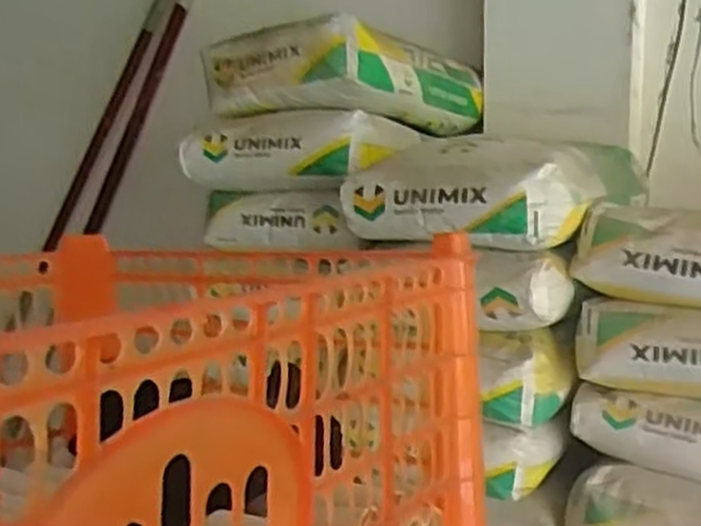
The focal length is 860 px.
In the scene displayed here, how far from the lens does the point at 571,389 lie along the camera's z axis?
1284 mm

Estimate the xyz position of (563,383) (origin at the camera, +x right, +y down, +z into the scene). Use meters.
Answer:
(0.321, 0.182, 1.269)

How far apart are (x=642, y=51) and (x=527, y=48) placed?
229 millimetres

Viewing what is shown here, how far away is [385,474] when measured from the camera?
35.5 centimetres

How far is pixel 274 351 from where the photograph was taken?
0.288 meters

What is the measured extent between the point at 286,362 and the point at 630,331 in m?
1.024

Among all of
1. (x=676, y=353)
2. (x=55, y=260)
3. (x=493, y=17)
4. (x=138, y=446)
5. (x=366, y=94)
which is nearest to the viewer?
(x=138, y=446)

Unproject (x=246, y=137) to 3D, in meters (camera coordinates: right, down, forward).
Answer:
(-0.179, -0.219, 1.555)

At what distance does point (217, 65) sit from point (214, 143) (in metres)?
0.146

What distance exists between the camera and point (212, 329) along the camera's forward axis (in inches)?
10.28

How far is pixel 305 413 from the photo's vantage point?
0.998 ft

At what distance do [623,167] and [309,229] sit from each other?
0.574 metres

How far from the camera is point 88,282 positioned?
552 mm

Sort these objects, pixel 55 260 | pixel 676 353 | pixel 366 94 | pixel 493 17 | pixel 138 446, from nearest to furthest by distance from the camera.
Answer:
pixel 138 446
pixel 55 260
pixel 676 353
pixel 366 94
pixel 493 17

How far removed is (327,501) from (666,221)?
1012 mm

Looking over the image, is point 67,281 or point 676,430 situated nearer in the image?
point 67,281

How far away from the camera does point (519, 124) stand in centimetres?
177.1

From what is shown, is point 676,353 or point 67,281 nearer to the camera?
point 67,281

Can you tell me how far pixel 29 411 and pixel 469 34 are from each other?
1.851m

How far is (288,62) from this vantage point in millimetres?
1516

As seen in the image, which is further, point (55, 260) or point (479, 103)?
point (479, 103)

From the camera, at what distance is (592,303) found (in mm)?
1240

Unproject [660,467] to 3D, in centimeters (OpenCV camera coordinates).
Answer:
(44.0, 29.0, 117.5)
